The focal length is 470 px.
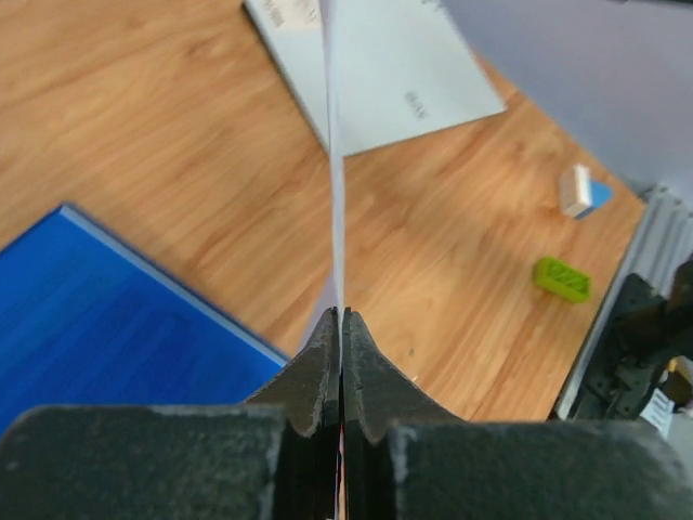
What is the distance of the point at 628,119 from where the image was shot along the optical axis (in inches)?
27.63

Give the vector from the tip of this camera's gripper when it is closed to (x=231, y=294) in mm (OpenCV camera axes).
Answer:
(-103, 12, 274)

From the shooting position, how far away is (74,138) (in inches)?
17.08

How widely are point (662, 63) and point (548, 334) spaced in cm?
41.6

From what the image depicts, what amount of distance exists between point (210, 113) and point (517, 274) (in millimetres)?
391

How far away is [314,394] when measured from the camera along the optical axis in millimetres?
81

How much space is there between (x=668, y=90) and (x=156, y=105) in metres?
0.669

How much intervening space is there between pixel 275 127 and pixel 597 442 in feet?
1.714

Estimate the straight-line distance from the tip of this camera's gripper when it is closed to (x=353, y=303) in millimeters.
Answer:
314

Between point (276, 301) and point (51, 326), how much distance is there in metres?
0.182

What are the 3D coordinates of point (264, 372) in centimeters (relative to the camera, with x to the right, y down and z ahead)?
(-7.1, 9.7, 40.3)

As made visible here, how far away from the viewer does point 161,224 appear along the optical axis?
1.404 feet

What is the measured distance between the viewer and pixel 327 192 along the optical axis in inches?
19.98

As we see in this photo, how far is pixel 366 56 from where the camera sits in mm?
609

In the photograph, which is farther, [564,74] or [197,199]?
[564,74]

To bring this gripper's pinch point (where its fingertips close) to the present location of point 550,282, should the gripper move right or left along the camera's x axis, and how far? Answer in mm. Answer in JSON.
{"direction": "right", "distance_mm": 239}

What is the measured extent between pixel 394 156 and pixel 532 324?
9.92 inches

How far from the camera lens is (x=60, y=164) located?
419 millimetres

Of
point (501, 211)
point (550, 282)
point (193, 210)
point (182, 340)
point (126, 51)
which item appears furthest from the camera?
point (501, 211)

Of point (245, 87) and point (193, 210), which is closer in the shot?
point (193, 210)

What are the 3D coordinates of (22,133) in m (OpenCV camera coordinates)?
(-0.293, -0.114, 0.419)

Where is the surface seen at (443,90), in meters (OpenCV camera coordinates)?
(0.133, -0.232, 0.642)

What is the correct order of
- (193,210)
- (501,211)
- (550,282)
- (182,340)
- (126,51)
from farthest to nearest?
(501,211) → (550,282) → (126,51) → (193,210) → (182,340)

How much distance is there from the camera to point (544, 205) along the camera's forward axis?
0.622 m

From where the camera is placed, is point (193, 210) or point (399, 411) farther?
point (193, 210)

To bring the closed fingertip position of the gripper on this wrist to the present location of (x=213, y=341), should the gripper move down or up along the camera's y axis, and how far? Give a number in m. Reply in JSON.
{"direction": "down", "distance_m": 0.051}

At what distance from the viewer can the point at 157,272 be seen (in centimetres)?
40.8
